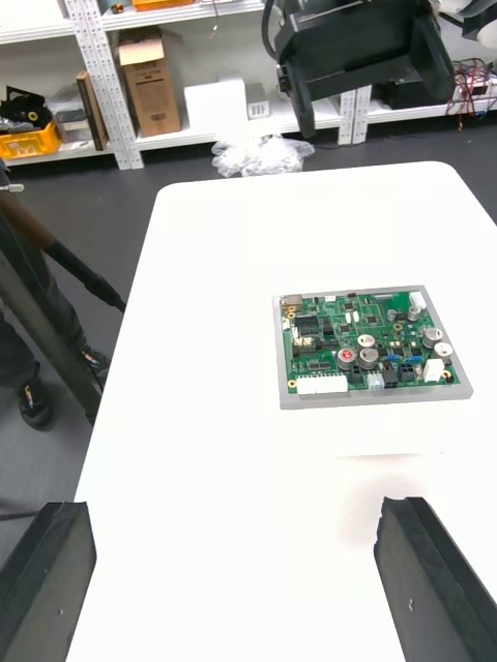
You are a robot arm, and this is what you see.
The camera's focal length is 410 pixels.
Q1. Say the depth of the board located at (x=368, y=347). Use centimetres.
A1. about 44.7 centimetres

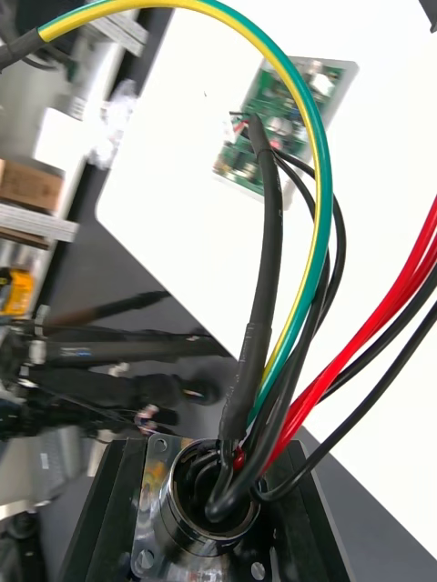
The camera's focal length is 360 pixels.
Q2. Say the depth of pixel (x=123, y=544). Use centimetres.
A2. about 7.9 centimetres

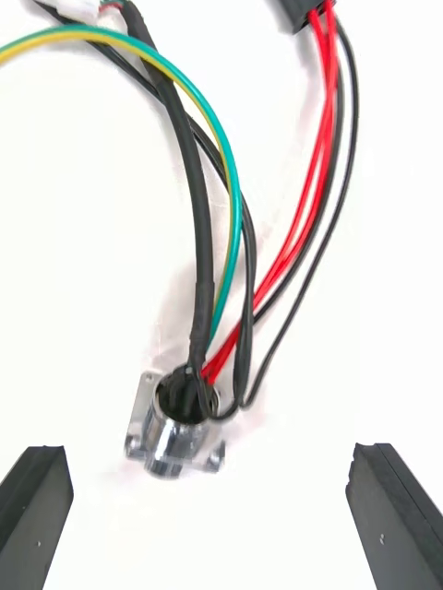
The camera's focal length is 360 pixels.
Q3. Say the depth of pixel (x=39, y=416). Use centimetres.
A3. about 14.5 centimetres

